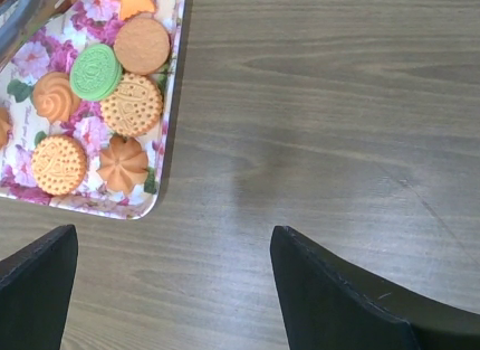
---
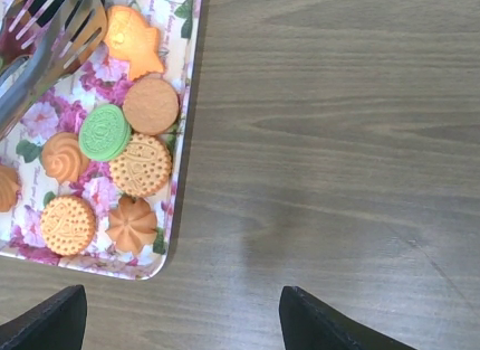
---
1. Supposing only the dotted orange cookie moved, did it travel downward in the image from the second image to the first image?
no
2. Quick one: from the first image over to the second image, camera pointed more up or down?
up
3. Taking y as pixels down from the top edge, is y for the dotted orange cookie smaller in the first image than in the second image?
yes
